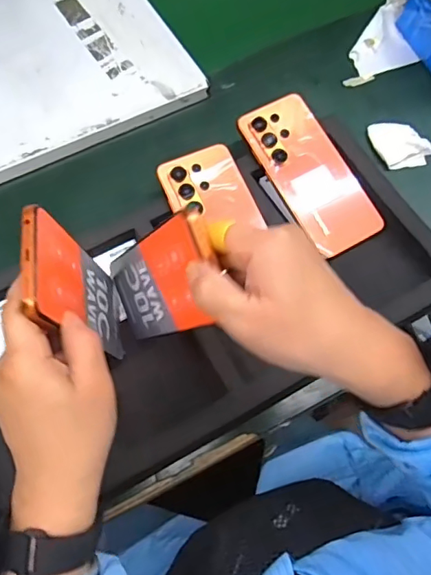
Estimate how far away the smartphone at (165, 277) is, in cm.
38.7
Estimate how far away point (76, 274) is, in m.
0.381
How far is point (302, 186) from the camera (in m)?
0.517
